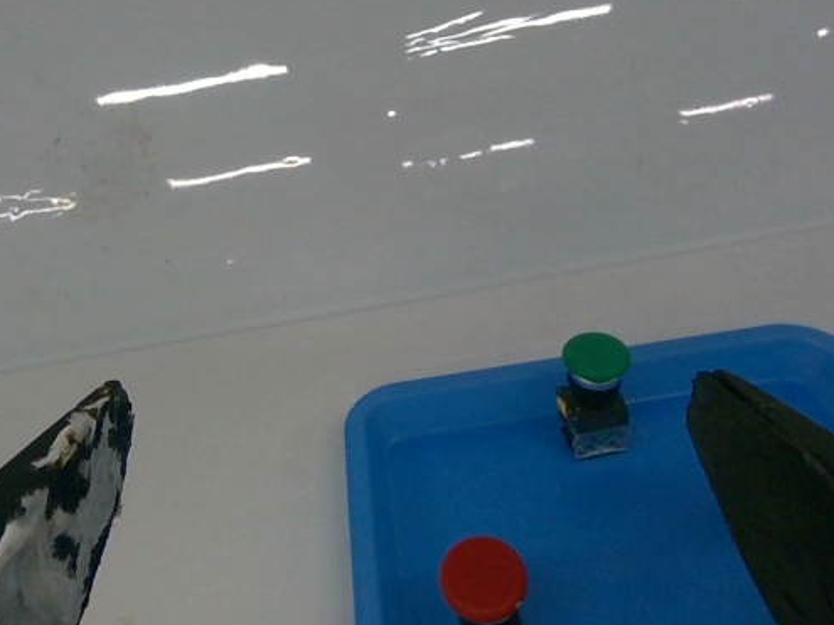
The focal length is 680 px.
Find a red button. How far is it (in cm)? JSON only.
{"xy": [484, 573], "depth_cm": 29.6}
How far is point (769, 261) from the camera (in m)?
0.56
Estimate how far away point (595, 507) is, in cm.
39.2
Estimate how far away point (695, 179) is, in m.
0.59
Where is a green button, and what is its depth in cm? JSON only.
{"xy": [597, 357], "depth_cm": 39.0}
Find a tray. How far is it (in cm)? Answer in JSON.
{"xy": [459, 455], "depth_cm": 43.8}
